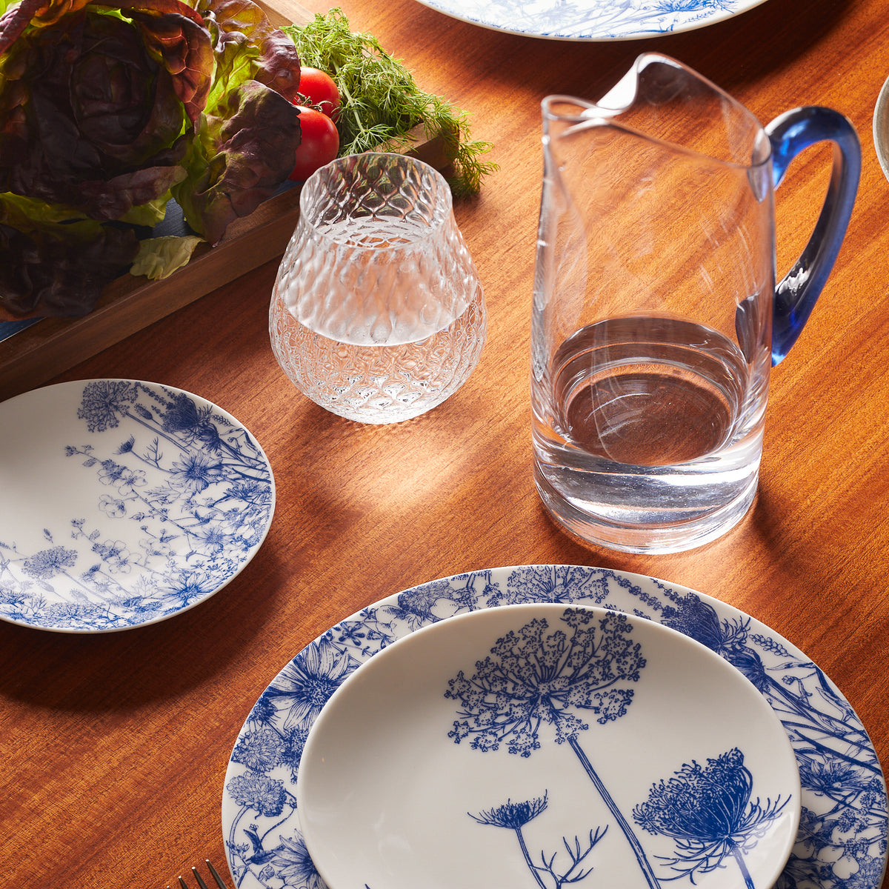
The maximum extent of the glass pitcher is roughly 197 mm.
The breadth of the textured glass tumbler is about 95 mm.
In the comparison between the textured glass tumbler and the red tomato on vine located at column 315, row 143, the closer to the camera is the textured glass tumbler.
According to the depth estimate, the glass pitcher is 600 mm from the camera.
